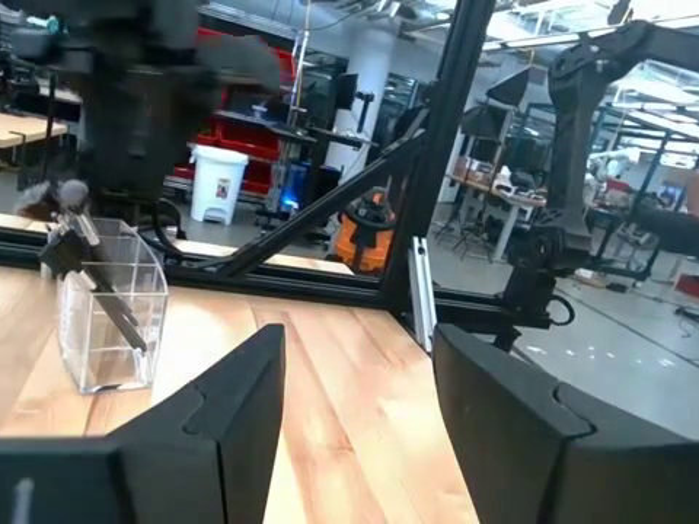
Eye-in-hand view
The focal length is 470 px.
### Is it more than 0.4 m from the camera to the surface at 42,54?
No.

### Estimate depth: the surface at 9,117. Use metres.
About 1.775 m.

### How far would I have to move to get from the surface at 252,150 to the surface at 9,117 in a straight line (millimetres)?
About 2118 mm.

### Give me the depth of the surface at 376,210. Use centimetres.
About 339.3 cm.

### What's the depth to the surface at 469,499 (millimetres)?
About 330 mm.

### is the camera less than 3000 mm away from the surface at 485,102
No.

